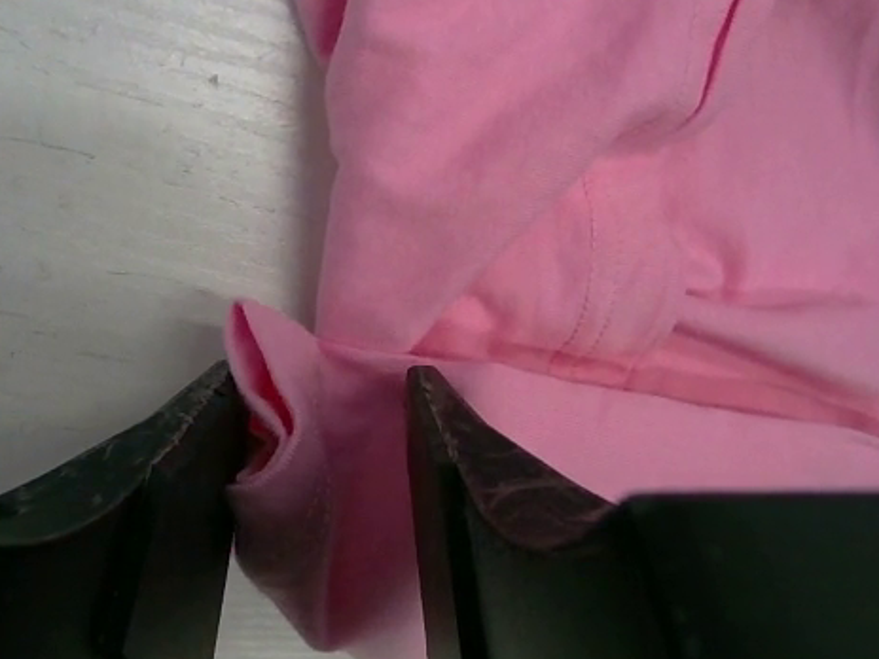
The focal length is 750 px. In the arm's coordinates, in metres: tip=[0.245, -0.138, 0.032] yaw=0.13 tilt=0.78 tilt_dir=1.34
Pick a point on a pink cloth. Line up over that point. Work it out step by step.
Pink cloth: at (650, 76)
Spot straight below the gripper: (324, 380)
Error right in the picture ≈ 0.065 m
Error up in the picture ≈ 0.060 m
Picture right, in the arm's axes = (cos(yaw), sin(yaw)) = (cos(0.13), sin(0.13)) = (0.992, 0.130)
Picture up, in the arm's axes = (-sin(yaw), cos(yaw)) = (-0.130, 0.992)
Move = error right * picture right + error up * picture up = 0.065 * (0.992, 0.130) + 0.060 * (-0.130, 0.992) = (0.057, 0.068) m
New position = tip + move = (0.245, -0.138) + (0.057, 0.068) = (0.302, -0.070) m
Length of the move = sqrt(0.057^2 + 0.068^2) = 0.089 m
Already lined up (within 0.02 m)? 0.089 >= 0.02, so no
